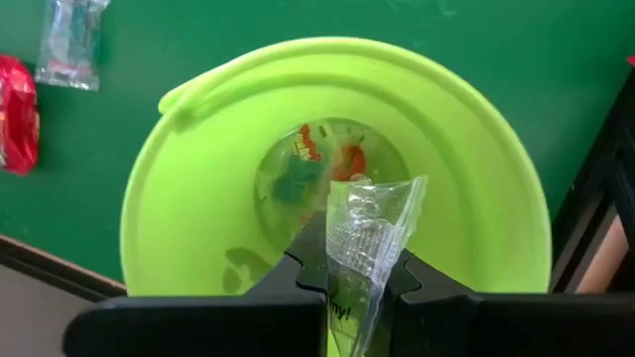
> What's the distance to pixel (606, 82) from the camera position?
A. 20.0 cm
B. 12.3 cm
A
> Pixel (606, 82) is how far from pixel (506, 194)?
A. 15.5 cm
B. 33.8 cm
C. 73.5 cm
A
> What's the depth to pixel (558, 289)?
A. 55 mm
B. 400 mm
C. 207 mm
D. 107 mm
C
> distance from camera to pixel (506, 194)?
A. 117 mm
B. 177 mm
A
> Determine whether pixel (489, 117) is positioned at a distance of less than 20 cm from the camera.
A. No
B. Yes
B
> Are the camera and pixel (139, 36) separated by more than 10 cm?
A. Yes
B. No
A
